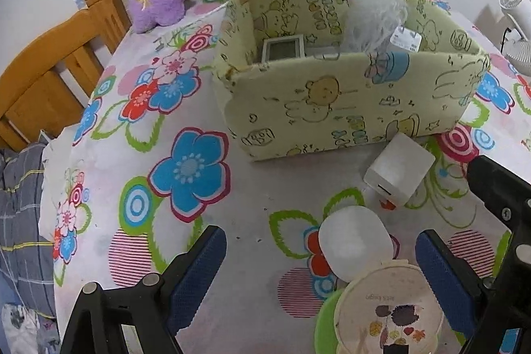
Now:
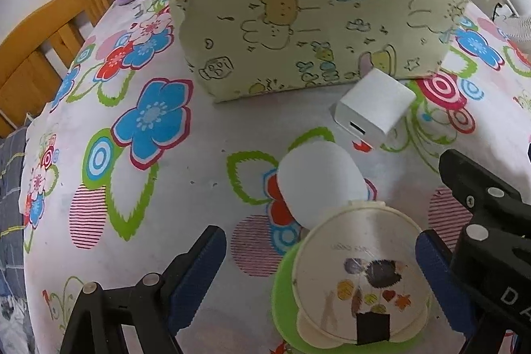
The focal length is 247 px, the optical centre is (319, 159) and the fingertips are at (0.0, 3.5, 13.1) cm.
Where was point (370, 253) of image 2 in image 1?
[396, 300]
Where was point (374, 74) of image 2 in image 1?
[399, 139]
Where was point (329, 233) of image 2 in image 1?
[365, 287]
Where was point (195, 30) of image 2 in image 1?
[240, 107]
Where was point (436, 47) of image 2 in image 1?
[455, 109]
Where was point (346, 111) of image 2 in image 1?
[375, 177]
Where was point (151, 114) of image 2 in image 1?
[188, 166]
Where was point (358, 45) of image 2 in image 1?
[388, 116]
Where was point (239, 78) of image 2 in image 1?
[279, 144]
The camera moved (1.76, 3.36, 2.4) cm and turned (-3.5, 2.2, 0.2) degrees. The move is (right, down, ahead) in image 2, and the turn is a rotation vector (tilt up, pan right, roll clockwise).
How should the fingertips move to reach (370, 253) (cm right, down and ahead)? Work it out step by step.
In image 1: (396, 300)
Lens distortion: too large to triangulate
Depth ≈ 11.3 cm
Right of the camera ≈ 2.5 cm
Down from the camera ≈ 4.6 cm
Offset = (right, down, depth) − fingertips = (2.5, 4.6, 11.3) − (0.0, 3.5, 13.1) = (2.5, 1.1, -1.8) cm
Would closing now pinch that exact spot? maybe
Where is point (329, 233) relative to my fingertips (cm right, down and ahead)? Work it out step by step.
In image 1: (365, 287)
Lens distortion: too large to triangulate
Depth ≈ 11.5 cm
Right of the camera ≈ 0.5 cm
Down from the camera ≈ 3.6 cm
Offset = (right, down, depth) − fingertips = (0.5, 3.6, 11.5) − (0.0, 3.5, 13.1) = (0.5, 0.1, -1.6) cm
Would closing now pinch that exact spot? yes
